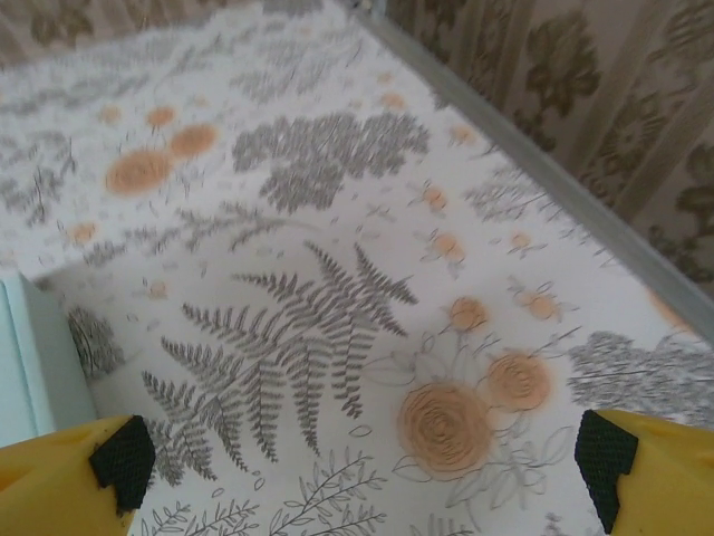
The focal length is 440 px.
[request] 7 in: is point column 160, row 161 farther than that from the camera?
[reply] Yes
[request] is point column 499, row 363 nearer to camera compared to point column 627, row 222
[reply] Yes
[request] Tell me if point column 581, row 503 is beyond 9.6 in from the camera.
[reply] No
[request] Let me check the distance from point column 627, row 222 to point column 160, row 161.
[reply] 12.6 in
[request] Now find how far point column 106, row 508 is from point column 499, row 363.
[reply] 6.6 in
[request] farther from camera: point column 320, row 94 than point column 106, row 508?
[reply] Yes
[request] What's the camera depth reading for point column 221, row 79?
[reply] 13.1 in
